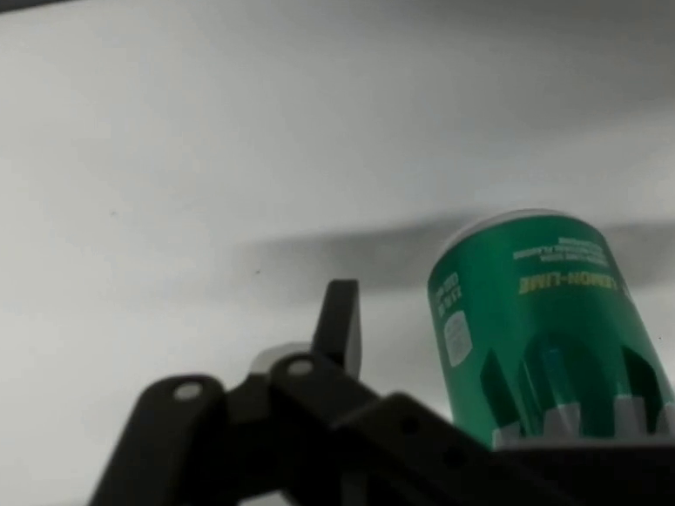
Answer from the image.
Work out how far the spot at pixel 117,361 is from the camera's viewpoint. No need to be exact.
~0.22 m.
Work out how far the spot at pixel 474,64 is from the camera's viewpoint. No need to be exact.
~0.14 m.
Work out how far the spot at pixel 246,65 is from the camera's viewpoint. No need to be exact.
~0.14 m.
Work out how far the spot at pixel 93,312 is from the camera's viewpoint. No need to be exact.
~0.20 m.
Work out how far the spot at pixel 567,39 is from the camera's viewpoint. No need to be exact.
~0.13 m.
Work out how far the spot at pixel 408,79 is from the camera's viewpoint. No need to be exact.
~0.14 m.
